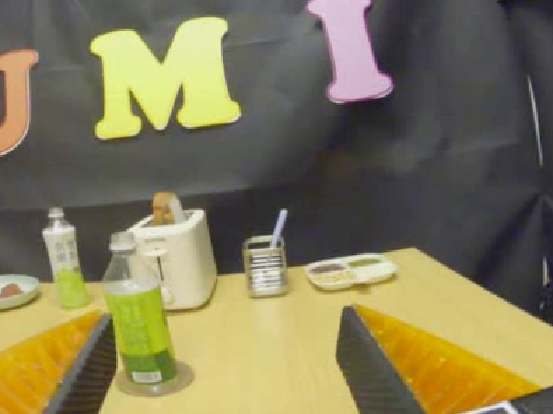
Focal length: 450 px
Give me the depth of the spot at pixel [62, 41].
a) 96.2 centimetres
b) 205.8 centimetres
a
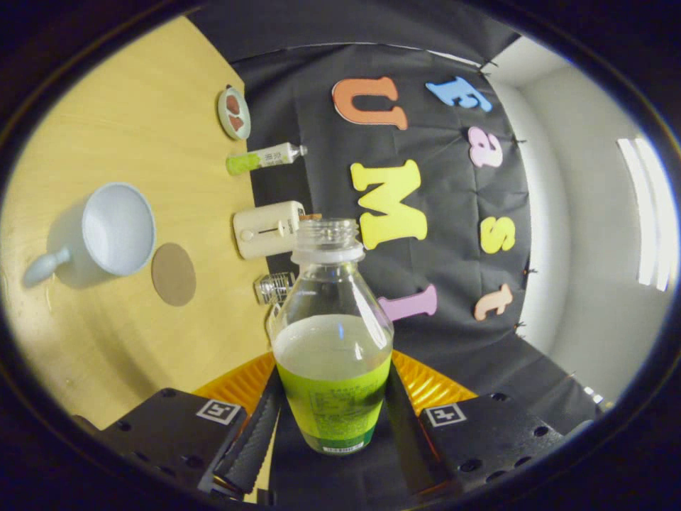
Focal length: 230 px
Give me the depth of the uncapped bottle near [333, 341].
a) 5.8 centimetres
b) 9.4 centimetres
b
